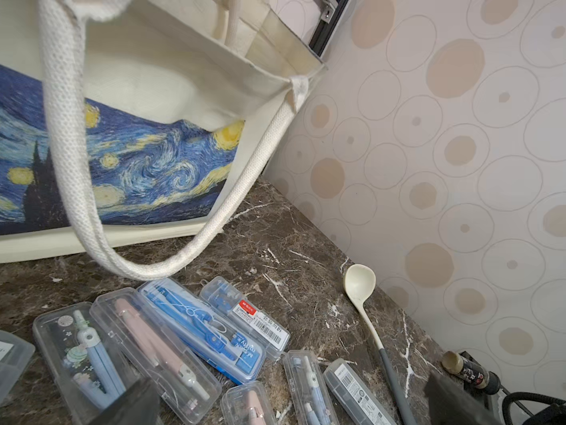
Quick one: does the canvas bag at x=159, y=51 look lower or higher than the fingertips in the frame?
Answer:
Higher.
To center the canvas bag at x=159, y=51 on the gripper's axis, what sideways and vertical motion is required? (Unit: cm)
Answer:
Left 8.8 cm; up 11.2 cm.
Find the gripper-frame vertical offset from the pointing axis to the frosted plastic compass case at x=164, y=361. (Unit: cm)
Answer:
Down 11.7 cm.
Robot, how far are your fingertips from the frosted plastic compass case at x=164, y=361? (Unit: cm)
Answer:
19.9 cm.
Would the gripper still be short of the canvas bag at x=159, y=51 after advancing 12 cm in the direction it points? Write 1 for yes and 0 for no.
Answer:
1
